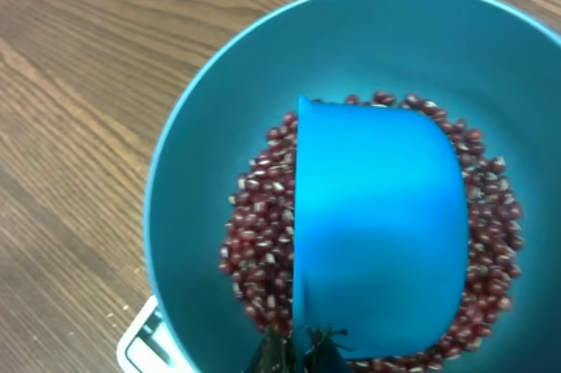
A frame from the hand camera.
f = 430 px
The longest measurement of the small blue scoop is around 0.071 m.
